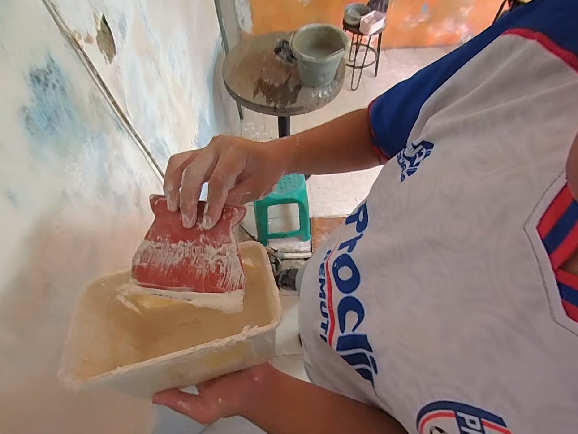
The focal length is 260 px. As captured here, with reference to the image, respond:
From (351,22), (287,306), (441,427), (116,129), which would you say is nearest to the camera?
(441,427)

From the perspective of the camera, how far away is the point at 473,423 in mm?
164

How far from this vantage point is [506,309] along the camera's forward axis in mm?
156

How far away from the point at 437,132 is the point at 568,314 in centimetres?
16.3

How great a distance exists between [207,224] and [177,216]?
39 mm

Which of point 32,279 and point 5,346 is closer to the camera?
point 5,346

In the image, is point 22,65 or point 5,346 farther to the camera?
point 22,65

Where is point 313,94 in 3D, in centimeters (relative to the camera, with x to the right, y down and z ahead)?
(10.3, -51.7, 109.7)

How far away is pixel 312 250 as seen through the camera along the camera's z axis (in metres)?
1.609

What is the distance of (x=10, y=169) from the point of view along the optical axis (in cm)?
28.8

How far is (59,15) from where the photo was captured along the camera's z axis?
36.1 cm

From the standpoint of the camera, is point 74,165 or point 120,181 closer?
point 74,165

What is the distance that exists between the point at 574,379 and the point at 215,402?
0.313 meters

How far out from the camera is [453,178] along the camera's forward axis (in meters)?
0.207

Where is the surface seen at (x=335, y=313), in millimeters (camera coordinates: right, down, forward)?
(61, 127, 342)

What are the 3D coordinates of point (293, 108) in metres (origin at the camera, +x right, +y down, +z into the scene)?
(0.020, -0.460, 1.096)

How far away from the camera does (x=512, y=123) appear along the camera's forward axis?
18.4cm

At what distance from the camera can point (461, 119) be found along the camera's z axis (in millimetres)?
216

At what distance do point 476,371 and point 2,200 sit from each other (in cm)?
46.2

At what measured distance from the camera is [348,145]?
0.396 metres

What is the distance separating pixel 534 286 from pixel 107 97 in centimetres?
60.6

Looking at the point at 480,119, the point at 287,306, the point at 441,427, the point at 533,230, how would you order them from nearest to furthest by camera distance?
the point at 533,230 → the point at 441,427 → the point at 480,119 → the point at 287,306

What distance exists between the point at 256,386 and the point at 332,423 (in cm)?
10.1
